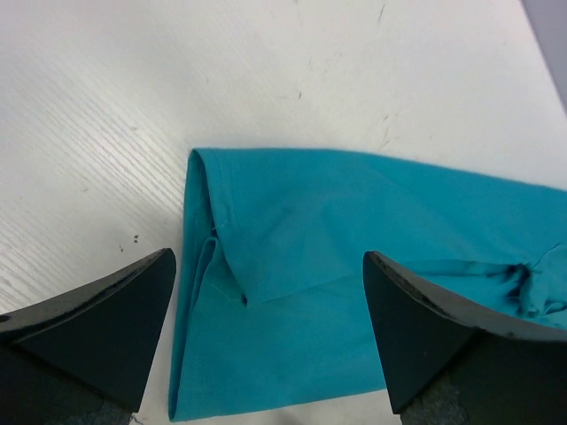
Of the surface at (353, 412) and the surface at (75, 229), the more distant from the viewpoint is the surface at (353, 412).
The distance between the camera and the surface at (206, 176) comes out to 22.5 centimeters.
Looking through the camera, the surface at (554, 95) is about 43.3 centimeters away.
Depth-wise, of the surface at (96, 209) and the surface at (431, 104), the nearer is the surface at (96, 209).
The scene depth at the surface at (81, 359) is 8.1 centimeters.
